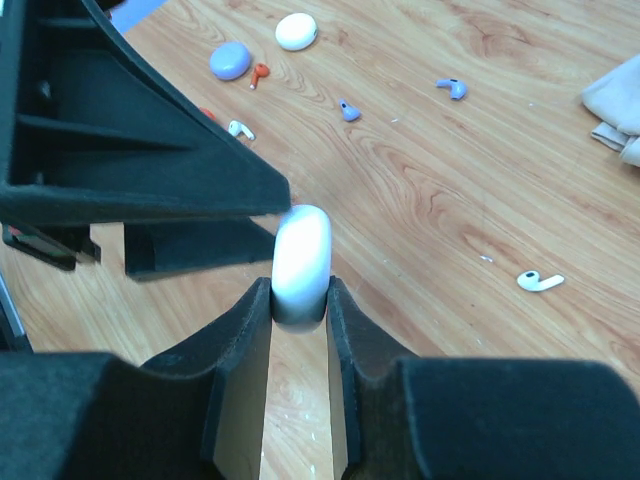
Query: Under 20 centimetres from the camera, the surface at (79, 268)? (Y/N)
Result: N
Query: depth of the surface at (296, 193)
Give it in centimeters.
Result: Around 37.7 centimetres
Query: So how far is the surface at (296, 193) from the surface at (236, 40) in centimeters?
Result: Around 25.8 centimetres
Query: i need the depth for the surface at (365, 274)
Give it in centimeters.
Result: Around 32.7 centimetres
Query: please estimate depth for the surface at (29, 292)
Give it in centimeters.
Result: Around 40.0 centimetres
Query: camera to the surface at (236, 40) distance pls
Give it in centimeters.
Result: Around 49.8 centimetres
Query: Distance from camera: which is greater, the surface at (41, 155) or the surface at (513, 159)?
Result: The surface at (513, 159)
